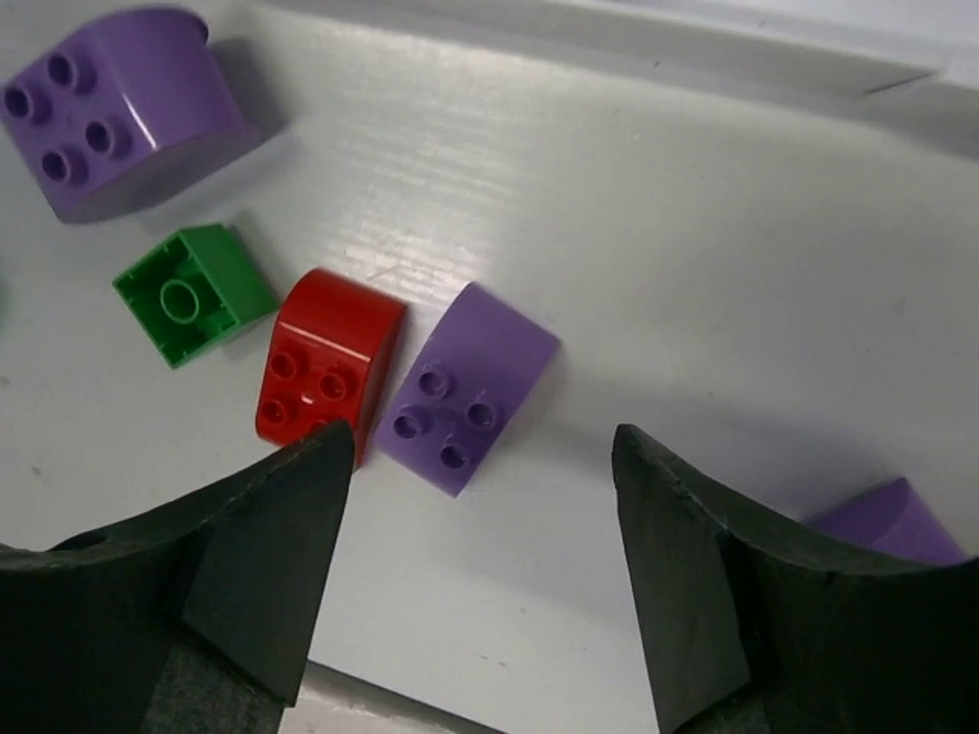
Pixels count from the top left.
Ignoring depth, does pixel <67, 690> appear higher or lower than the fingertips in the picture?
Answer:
lower
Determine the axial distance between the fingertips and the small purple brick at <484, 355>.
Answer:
1.2 inches
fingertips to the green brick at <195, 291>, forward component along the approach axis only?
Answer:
1.8 inches
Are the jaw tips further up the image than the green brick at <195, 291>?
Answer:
no
